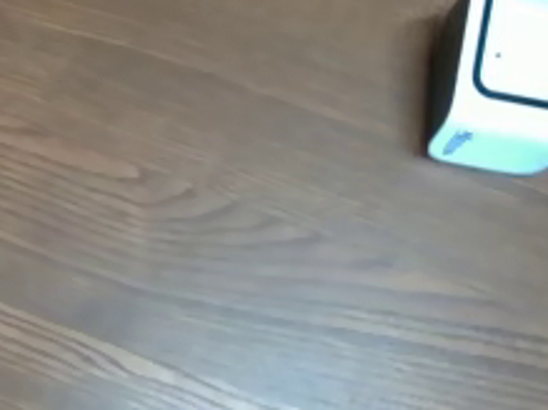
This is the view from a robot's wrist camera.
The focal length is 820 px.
**What's the depth to the point at (429, 403)? Answer in centimetres. Number only.**
55.9

**which of the point at (6, 326) and the point at (391, 66) does the camera see from farther away**
point at (391, 66)

**How much is the distance from the point at (6, 326) to the point at (391, 66)? Answer in centimetres. Number only.**
34.5

**Find the depth of the point at (113, 216). Answer in centimetres. Number only.**
54.8

**Distance of the point at (526, 386) from the lens? Answer in centimetres. Number only.**
58.0

